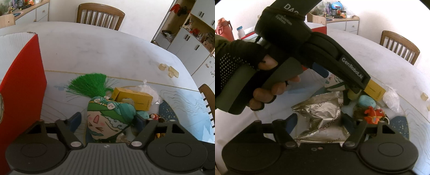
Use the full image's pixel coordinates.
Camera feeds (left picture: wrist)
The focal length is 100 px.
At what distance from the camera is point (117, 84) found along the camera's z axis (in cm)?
22.9

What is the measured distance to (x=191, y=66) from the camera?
4.983ft

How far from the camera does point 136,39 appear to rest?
1.391ft

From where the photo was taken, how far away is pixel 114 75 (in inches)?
9.57

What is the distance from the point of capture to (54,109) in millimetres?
156

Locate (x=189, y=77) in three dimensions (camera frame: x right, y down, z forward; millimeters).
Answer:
(429, -52, 409)

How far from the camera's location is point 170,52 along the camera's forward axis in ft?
6.855

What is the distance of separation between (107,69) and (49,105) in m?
0.157

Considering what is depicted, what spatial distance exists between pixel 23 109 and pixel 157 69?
36.7 centimetres

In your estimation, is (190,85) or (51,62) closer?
(51,62)

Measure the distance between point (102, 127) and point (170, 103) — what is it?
0.726ft

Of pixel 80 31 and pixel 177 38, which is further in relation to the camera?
pixel 177 38

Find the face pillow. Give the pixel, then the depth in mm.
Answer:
(107, 118), 122 mm

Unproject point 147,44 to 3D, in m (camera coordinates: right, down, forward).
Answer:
(0.190, -0.207, 0.434)

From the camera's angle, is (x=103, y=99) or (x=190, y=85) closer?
(x=103, y=99)

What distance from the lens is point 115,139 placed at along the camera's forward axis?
0.409 feet

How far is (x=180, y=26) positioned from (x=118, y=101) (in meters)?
2.714

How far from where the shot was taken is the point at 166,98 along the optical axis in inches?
9.94
